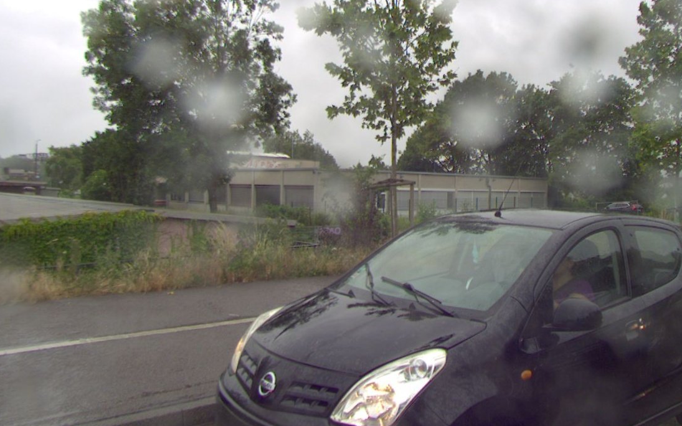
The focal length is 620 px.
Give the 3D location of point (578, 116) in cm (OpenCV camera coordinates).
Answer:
(2472, -969, 6270)

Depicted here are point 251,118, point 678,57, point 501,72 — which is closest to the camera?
point 678,57

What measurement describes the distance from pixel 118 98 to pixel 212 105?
16.3 ft

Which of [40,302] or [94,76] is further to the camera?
[94,76]

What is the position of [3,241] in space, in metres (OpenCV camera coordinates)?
(-9.26, 0.76, 17.65)

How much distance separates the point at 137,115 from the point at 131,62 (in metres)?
3.18

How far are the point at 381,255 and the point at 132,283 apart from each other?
5139 mm

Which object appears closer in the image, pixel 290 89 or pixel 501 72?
pixel 290 89

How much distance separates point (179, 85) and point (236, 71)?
129 inches

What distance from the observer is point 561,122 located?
2479 inches

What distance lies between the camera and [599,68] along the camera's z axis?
63797mm

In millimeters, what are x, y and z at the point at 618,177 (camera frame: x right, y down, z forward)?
(28454, -3445, 61604)

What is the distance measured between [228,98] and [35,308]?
29944mm

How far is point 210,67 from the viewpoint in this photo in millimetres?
40663

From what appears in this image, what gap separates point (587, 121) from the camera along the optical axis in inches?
2385

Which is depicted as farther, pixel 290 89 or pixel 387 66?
pixel 290 89

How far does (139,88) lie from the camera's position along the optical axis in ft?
99.1

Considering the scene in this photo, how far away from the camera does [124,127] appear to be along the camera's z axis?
31.8m

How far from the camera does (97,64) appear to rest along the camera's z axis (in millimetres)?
33437

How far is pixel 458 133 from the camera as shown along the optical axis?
78795mm

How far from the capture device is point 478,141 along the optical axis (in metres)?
71.5

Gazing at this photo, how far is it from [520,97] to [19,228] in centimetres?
6562

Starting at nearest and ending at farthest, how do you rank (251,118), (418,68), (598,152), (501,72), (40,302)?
(40,302) < (418,68) < (251,118) < (598,152) < (501,72)
